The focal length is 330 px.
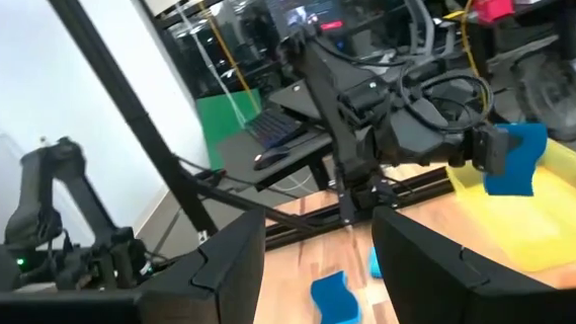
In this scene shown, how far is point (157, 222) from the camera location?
3595 millimetres

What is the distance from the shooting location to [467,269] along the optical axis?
6.4cm

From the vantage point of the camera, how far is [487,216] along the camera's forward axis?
0.587 meters

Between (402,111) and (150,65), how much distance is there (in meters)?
3.532

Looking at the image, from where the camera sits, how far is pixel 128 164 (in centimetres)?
334.4

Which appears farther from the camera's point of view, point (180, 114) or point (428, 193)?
point (180, 114)

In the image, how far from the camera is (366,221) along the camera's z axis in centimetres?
71.9

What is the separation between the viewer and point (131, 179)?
337.1 centimetres

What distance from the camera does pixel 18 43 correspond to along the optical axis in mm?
2633

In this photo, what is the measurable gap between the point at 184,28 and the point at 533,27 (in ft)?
10.547

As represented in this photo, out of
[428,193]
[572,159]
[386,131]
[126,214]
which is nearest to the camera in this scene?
[386,131]

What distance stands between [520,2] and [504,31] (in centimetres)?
55.6

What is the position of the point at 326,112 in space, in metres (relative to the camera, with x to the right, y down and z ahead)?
(0.075, -0.095, 0.639)

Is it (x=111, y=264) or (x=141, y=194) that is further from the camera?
(x=141, y=194)

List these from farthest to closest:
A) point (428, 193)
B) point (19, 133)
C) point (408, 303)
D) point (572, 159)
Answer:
point (19, 133) → point (428, 193) → point (572, 159) → point (408, 303)

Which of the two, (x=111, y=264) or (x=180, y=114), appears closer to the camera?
(x=111, y=264)

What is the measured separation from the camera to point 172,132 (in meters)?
3.590

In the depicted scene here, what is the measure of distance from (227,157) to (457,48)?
255.9 centimetres

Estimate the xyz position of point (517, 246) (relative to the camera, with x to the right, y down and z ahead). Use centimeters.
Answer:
(36.0, 13.3, 50.4)

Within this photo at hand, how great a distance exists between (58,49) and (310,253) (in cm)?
318.4

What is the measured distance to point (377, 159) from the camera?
453mm

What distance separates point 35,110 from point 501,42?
3.745 m

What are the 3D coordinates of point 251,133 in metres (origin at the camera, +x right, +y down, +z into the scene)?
(-0.157, -0.125, 1.425)
